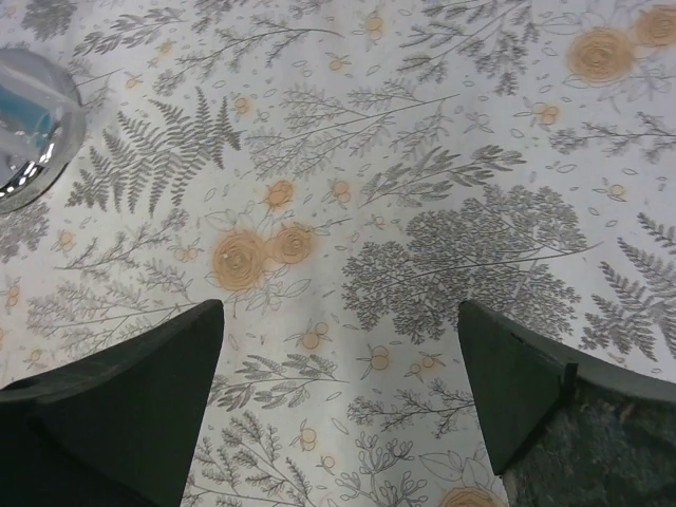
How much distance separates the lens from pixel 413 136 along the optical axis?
287 millimetres

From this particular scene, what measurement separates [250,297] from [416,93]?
0.609ft

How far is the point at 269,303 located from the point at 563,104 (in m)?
0.237

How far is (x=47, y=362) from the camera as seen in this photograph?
314mm

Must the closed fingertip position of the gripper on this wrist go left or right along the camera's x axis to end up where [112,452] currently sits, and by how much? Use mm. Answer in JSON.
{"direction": "left", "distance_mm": 44}

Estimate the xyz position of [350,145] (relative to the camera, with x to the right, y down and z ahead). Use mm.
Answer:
(6, -81, 296)

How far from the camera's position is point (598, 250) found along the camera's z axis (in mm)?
250

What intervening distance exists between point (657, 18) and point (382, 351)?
281mm

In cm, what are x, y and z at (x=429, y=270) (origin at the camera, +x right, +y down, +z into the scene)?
(5.7, 0.8, 26.8)

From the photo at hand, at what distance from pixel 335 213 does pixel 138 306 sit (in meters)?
0.162

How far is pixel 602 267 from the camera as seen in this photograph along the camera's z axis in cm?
24.8

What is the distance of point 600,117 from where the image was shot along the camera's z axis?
26.4 cm

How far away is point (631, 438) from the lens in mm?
60

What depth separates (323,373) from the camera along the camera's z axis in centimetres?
27.0

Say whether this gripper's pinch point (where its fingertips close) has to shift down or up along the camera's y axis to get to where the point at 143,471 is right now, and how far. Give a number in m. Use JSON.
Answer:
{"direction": "down", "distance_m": 0.029}

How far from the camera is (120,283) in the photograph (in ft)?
1.028

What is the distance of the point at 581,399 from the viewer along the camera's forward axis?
0.073m

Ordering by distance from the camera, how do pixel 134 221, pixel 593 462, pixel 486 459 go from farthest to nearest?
pixel 134 221, pixel 486 459, pixel 593 462

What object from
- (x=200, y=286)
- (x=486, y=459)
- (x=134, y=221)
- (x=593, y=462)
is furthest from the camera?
(x=134, y=221)

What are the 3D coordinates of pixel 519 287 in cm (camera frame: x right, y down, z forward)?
(11.0, 1.8, 25.5)

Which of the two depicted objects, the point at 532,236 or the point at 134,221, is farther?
the point at 134,221

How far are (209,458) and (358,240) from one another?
17.8 cm

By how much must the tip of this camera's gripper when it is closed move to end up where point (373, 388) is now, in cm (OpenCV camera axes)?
(2.1, 6.4, 11.3)

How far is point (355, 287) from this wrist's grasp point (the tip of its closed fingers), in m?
0.127

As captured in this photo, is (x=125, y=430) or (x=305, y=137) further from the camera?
(x=305, y=137)

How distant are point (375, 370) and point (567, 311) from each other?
122 millimetres

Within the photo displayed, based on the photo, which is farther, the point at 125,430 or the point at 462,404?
the point at 462,404
